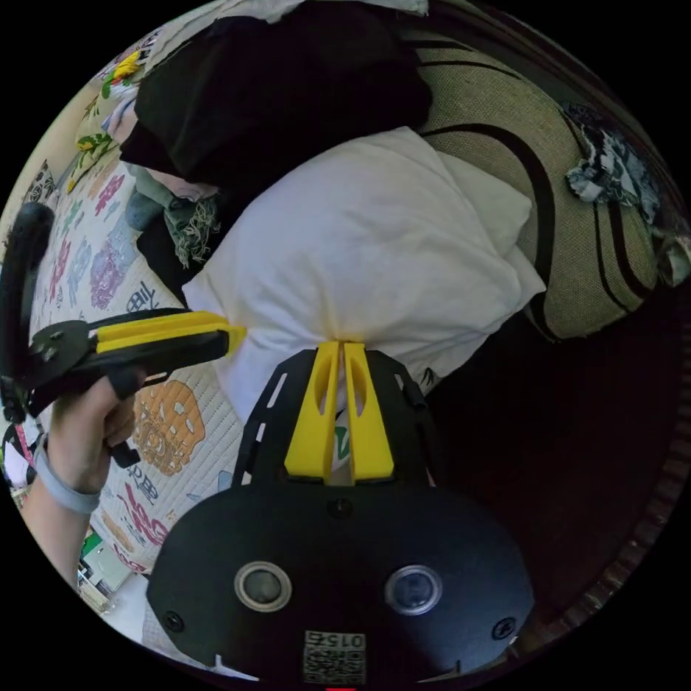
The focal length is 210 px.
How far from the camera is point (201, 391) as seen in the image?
0.804ft

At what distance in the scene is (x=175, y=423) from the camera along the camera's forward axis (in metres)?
0.238

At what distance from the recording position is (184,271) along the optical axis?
0.234 meters

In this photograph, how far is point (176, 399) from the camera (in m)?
0.240

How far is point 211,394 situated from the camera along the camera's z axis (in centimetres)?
24.5

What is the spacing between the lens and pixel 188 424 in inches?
9.42
